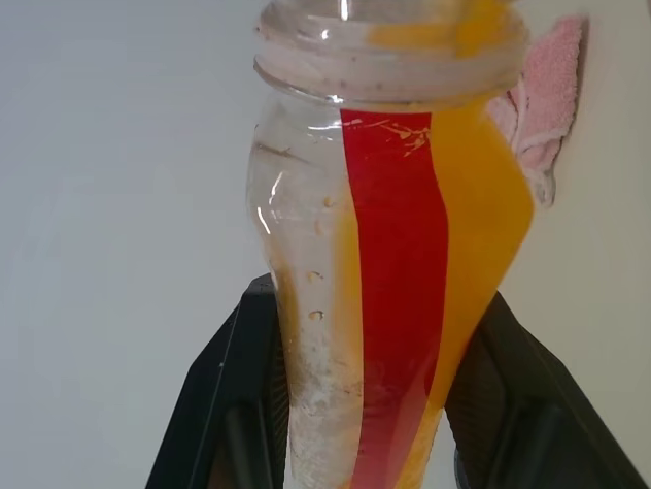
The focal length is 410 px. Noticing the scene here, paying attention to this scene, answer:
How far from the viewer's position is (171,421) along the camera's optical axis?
6.0 cm

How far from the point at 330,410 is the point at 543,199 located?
379 millimetres

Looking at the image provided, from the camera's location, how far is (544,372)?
0.208 feet

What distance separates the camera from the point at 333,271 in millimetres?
64

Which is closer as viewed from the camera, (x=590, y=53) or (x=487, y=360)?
(x=487, y=360)

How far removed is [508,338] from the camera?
65 millimetres

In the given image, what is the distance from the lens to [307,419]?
3.24 inches

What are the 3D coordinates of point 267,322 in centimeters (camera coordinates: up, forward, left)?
(-1.4, 7.0, 1.0)

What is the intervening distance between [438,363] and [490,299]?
1.4cm

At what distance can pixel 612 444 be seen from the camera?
0.060 metres

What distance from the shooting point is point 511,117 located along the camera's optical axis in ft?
1.325

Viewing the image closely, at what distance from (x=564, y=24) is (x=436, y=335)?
411mm

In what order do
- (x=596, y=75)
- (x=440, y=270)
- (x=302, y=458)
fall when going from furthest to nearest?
1. (x=596, y=75)
2. (x=302, y=458)
3. (x=440, y=270)

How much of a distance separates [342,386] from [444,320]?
0.073 ft

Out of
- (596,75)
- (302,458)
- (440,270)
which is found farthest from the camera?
(596,75)

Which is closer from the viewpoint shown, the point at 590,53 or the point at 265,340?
the point at 265,340

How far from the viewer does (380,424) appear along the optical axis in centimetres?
7.7

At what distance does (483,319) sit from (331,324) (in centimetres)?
2.6

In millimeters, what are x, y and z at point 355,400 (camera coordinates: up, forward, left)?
(-29, 74, -6)

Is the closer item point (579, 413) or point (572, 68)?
point (579, 413)

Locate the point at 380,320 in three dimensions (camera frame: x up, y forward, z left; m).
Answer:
(-0.012, 0.064, -0.009)

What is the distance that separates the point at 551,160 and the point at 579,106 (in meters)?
0.051

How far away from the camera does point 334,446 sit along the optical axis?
0.085 meters
